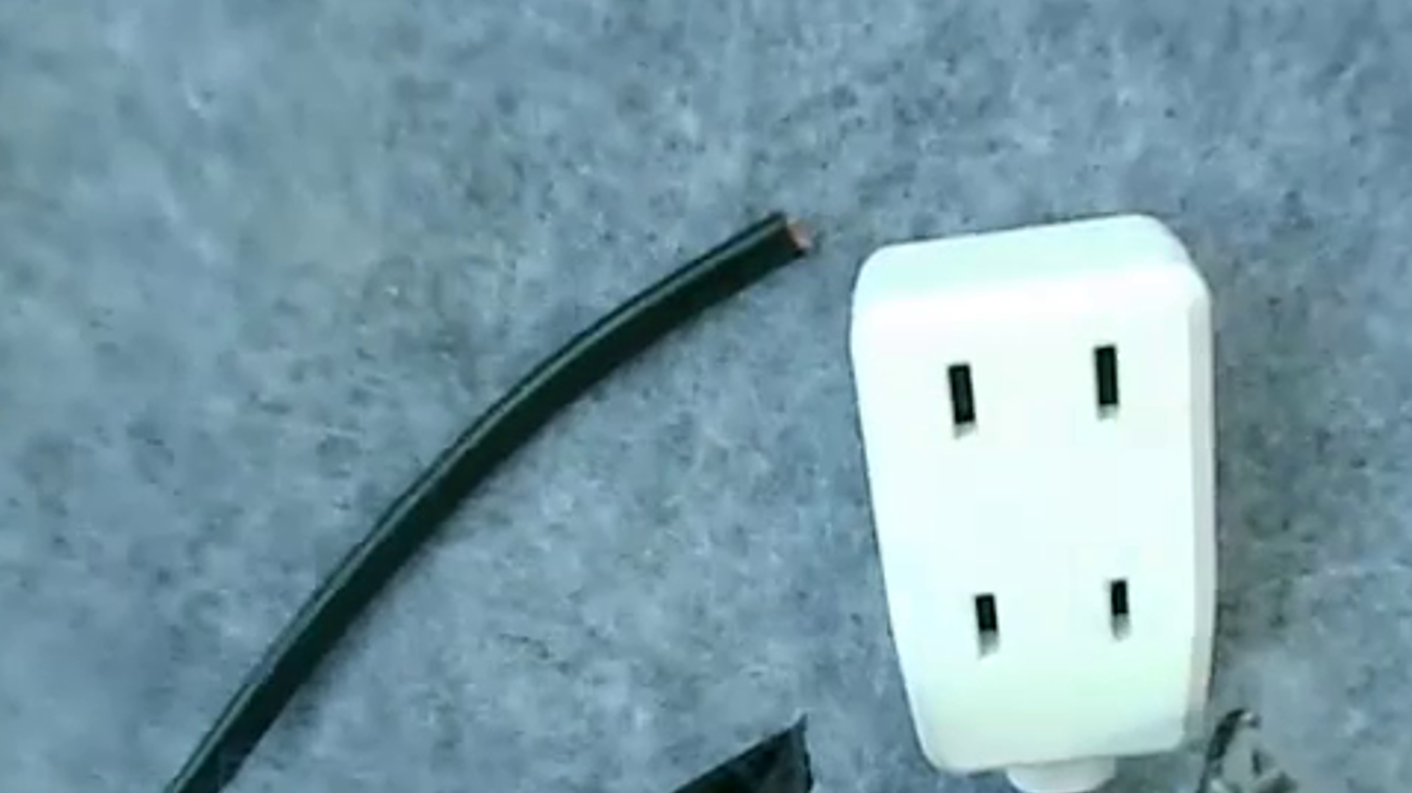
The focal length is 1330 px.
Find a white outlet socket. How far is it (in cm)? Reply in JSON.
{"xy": [1036, 487], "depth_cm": 11.2}
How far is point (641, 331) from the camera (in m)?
0.126
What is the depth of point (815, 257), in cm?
12.4
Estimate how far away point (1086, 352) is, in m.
0.107
